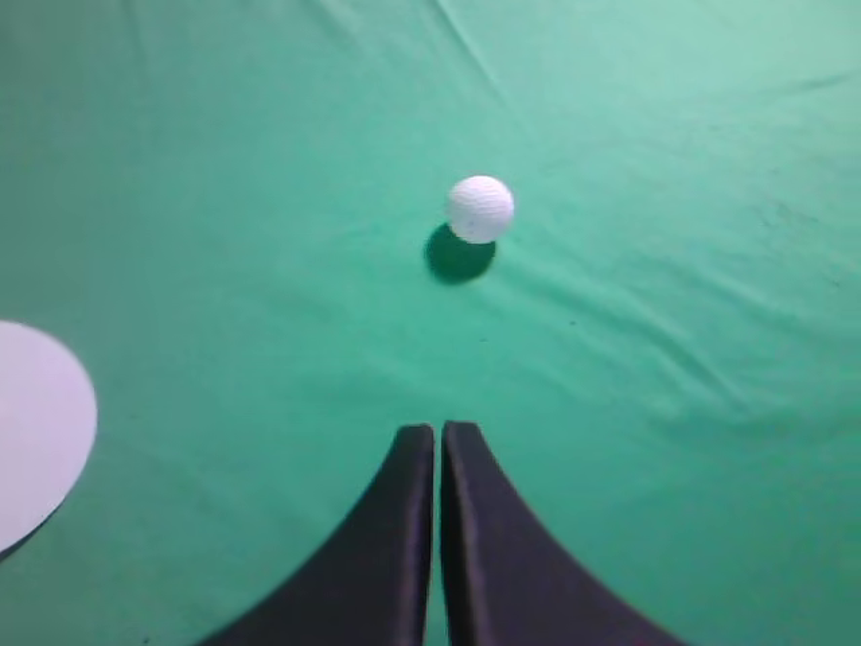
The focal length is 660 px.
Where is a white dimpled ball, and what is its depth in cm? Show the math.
Pixel: (479, 201)
Opposite edges: (480, 176), (480, 242)
Apparent size = 242 - 176 = 66 px
True size: about 3.7 cm
Depth = focal length * true size / apparent size = 660 * 3.7 / 66 = 37.0 cm
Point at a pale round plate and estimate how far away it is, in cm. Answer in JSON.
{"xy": [49, 416], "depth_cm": 31.5}
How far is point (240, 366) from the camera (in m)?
0.344
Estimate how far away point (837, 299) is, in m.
0.415
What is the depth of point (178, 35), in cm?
46.7
